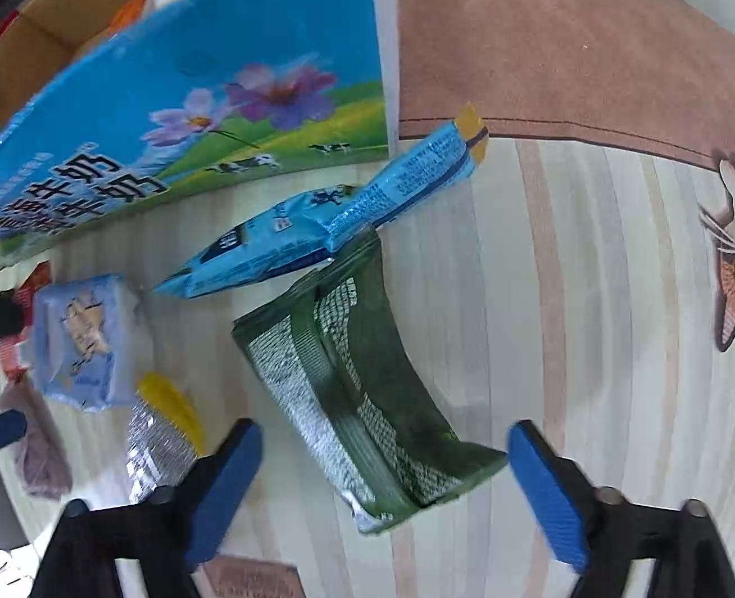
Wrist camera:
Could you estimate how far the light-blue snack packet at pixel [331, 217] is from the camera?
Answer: The light-blue snack packet at pixel [331, 217] sits 14.7 cm from the camera.
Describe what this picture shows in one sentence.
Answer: A gripper with blue pads is positioned around a dark green packet on a striped surface, with other small wrapped items and a printed blue carton nearby.
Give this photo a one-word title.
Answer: Packets
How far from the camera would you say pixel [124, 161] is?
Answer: Pixel [124, 161] sits 10.5 cm from the camera.
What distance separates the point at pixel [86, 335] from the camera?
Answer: The scene depth at the point at pixel [86, 335] is 14.8 cm.
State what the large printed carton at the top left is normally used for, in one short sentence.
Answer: It is used for holding and carrying packaged goods.
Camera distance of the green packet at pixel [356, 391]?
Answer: From the lens, the green packet at pixel [356, 391] is about 12.6 cm away.
